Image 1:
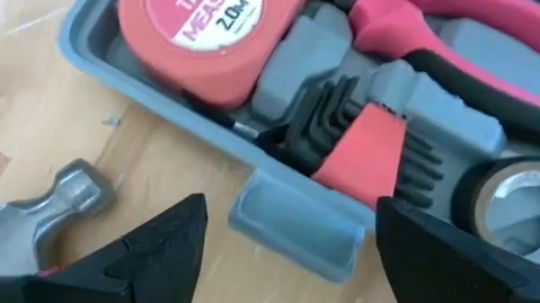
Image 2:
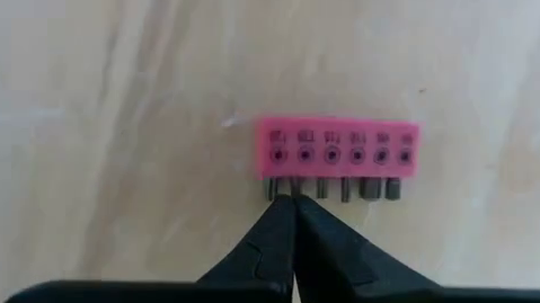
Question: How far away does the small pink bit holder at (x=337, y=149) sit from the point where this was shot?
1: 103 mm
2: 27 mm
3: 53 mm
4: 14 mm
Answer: 1: 103 mm

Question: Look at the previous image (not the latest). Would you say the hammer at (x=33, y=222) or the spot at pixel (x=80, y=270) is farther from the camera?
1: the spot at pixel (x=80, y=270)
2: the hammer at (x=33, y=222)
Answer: 2: the hammer at (x=33, y=222)

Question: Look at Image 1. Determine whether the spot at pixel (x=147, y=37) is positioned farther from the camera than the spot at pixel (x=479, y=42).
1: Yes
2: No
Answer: 2: No

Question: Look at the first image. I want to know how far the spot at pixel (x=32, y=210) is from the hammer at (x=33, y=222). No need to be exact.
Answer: 4 mm.

